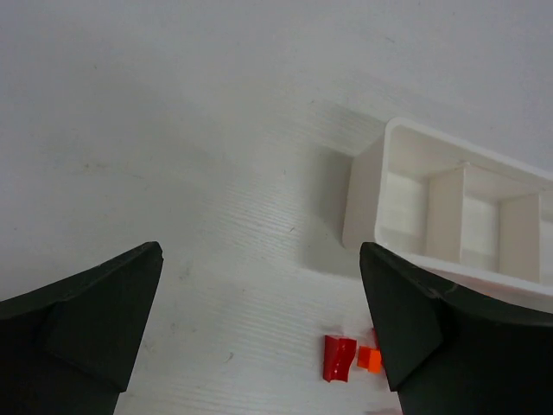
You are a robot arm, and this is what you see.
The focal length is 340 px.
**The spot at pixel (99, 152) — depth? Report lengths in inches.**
8.8

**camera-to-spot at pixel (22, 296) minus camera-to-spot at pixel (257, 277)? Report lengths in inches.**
-6.2

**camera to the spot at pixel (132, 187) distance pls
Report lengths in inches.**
9.0

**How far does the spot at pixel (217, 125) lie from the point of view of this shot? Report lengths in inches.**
10.0

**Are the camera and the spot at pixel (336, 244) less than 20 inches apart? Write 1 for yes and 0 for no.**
1

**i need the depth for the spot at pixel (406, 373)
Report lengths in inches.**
3.9

